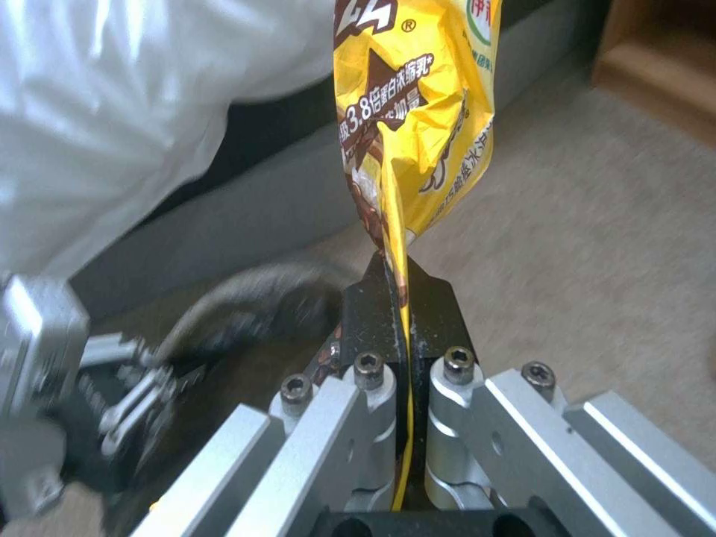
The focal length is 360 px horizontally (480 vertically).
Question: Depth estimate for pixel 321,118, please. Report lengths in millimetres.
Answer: about 685 millimetres

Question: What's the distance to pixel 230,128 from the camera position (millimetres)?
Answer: about 616 millimetres

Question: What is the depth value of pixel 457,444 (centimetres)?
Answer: about 9.4 centimetres

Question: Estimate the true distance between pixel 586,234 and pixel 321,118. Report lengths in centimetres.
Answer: about 57.2 centimetres

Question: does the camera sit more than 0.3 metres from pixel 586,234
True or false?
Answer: true

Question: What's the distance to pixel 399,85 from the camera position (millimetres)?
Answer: about 128 millimetres

